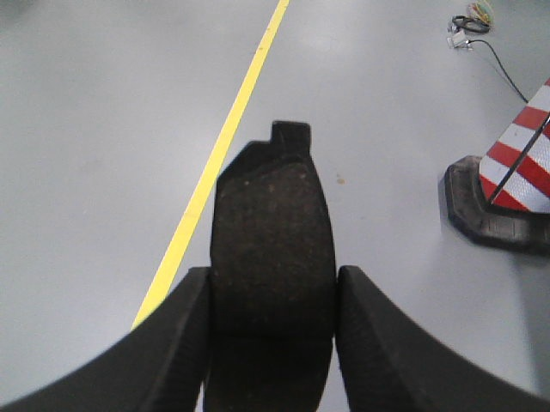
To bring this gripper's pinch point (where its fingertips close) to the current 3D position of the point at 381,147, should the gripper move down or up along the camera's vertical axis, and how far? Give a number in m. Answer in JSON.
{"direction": "up", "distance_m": 0.161}

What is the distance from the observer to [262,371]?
111 millimetres

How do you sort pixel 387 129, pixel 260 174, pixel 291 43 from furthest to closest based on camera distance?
pixel 291 43 > pixel 387 129 > pixel 260 174

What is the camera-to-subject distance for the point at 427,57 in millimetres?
2027

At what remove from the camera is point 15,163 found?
119.7 centimetres

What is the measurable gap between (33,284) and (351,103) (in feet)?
3.719

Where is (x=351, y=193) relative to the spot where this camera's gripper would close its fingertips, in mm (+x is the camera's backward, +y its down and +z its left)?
(-1450, -27, -282)

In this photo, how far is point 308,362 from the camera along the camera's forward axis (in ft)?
0.366

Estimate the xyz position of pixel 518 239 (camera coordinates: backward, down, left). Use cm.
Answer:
(-138.1, 15.2, -78.7)

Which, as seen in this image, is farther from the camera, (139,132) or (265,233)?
(139,132)

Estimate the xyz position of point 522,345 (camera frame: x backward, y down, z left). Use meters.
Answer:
(-1.335, 0.478, -0.772)

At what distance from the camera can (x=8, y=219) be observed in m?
1.245

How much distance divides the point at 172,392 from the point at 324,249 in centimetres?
4.8

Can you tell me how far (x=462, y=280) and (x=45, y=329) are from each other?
4.183 ft

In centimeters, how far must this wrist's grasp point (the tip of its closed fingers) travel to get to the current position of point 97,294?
125.2

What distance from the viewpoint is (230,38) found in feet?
5.108

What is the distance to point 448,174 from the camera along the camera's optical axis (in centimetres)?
140.6

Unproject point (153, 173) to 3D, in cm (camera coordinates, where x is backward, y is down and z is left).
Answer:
(-159.1, -7.1, 45.5)

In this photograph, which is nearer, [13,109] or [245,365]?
[245,365]

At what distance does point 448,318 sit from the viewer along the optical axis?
52.81 inches

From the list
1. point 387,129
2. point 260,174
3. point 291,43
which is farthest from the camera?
point 291,43

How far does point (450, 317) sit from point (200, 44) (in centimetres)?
118.8

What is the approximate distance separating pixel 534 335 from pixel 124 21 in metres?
2.191

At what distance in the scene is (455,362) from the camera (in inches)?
2.94

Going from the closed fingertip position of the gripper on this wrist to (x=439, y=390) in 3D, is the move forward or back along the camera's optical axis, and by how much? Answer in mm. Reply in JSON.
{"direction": "back", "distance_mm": 55}

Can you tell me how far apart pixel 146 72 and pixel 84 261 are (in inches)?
24.66

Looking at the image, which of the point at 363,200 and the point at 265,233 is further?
the point at 363,200
